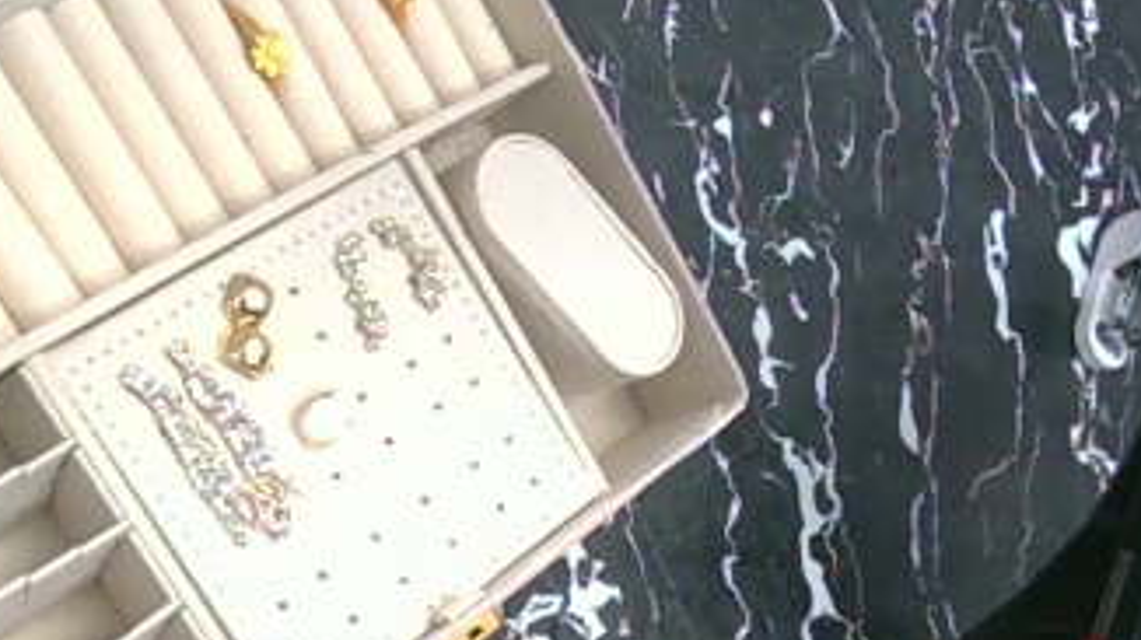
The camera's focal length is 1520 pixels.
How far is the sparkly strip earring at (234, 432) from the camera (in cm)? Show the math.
True size: about 4.7 cm
Edges: (183, 339), (288, 529)
Size in the image = sqrt((288 - 183)^2 + (529 - 339)^2) = 217 px
Depth = focal length * true size / size in the image = 1520 * 4.7 / 217 = 32.9 cm
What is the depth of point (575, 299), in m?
0.375
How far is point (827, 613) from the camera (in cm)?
53.1
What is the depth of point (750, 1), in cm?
53.7
